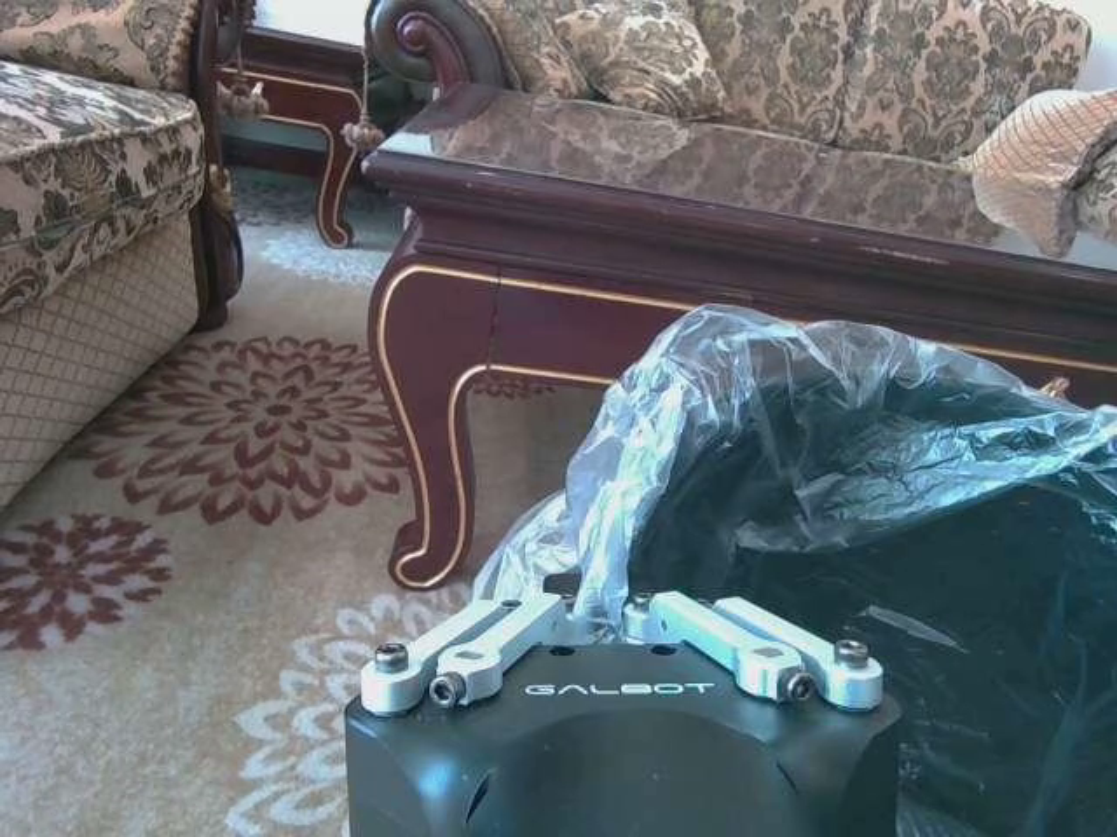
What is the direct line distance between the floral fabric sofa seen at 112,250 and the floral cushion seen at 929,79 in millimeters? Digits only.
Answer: 2358
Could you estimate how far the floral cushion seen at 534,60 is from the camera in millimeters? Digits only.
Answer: 1683
